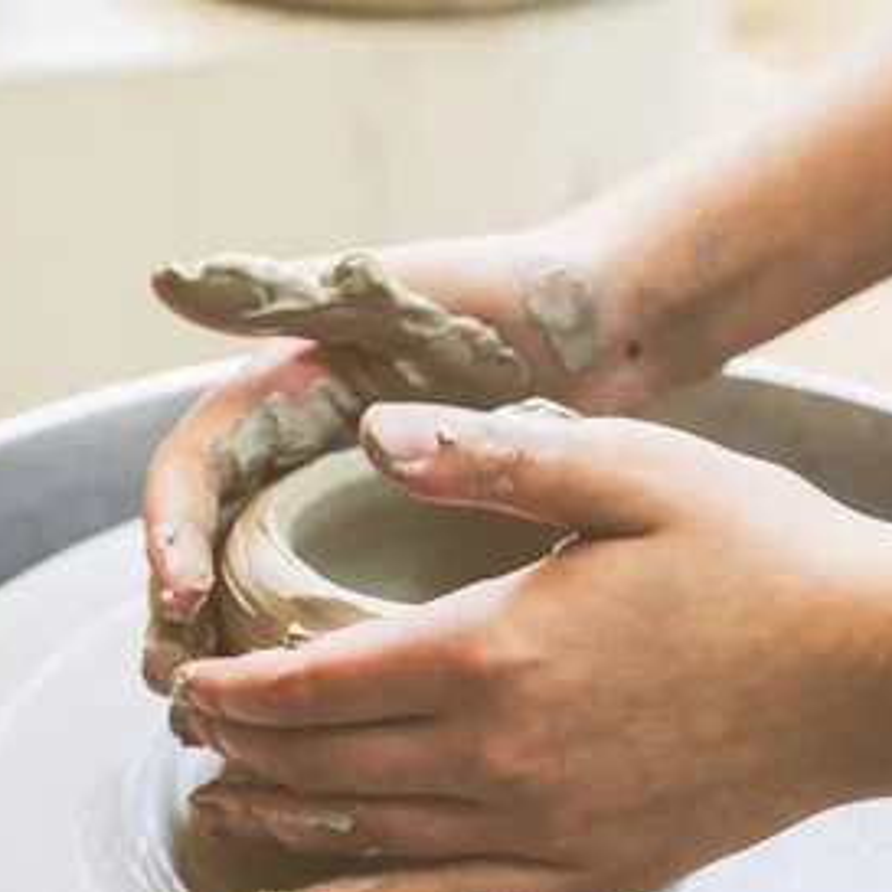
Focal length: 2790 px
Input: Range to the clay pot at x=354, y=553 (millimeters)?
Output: 709 mm.
